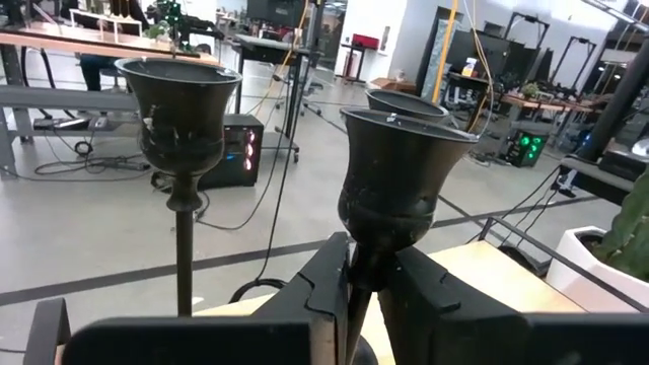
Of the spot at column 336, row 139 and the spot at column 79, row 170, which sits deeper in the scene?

The spot at column 336, row 139.

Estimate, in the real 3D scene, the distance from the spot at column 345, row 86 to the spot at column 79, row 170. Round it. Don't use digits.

Four hundred seventy-five centimetres.

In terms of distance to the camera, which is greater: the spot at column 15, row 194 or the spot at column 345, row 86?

The spot at column 345, row 86.

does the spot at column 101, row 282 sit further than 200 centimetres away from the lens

No.

